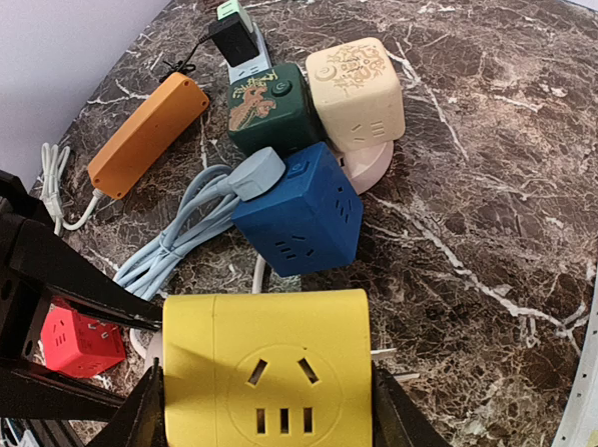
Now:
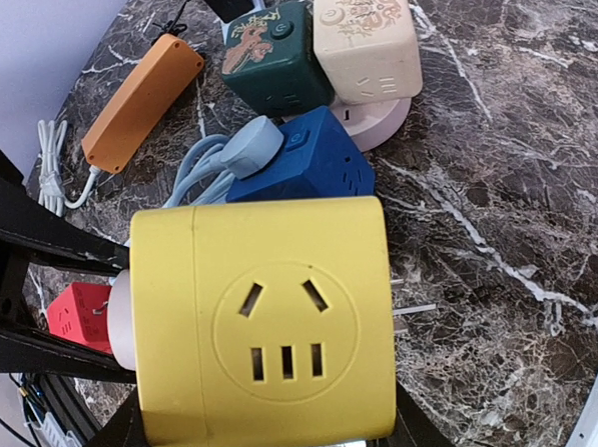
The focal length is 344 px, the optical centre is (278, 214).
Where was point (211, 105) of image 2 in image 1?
[214, 141]
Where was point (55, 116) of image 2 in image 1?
[58, 141]
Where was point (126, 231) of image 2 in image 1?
[124, 254]
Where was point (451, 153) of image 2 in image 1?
[431, 188]
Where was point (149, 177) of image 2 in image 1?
[151, 204]
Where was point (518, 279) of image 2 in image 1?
[493, 297]
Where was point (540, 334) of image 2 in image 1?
[516, 346]
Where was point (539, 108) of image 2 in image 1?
[511, 148]
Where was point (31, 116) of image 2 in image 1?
[32, 139]
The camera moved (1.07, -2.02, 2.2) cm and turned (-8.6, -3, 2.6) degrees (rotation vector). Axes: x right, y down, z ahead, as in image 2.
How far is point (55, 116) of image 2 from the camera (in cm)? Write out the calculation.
Match in image 1: (58, 141)
Lens distortion: too large to triangulate
Depth ≈ 49.1 cm
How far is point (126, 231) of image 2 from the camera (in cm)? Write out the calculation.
Match in image 1: (124, 254)
Lens distortion: too large to triangulate
Depth ≈ 33.0 cm
